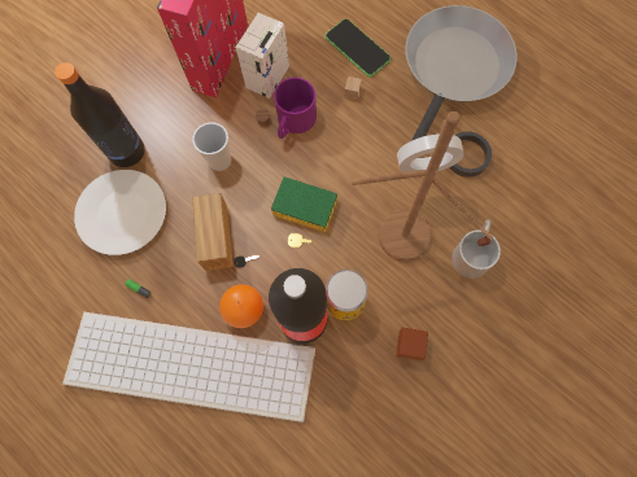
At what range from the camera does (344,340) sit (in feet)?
3.659

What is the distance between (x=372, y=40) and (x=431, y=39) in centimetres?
13.1

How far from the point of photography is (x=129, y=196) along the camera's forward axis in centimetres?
119.9

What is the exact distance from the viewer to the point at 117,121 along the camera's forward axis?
3.539 ft

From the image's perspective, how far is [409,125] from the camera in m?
1.237

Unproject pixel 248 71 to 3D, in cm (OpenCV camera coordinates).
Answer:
(-14.2, -33.9, 119.3)

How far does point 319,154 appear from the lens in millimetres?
1222

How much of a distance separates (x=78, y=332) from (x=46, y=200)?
0.930ft

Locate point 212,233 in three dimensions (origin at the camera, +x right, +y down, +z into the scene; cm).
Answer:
(-19.5, -0.9, 110.1)

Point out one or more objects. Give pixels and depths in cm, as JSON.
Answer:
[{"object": "bottle", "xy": [299, 305], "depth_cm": 85.7}, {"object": "cup", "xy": [210, 143], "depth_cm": 119.0}]

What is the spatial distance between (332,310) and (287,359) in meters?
0.125

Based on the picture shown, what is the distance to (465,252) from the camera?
115.3 centimetres

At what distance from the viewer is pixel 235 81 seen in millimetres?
1274

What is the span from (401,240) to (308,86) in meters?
0.363

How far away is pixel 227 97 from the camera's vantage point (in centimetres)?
126.3
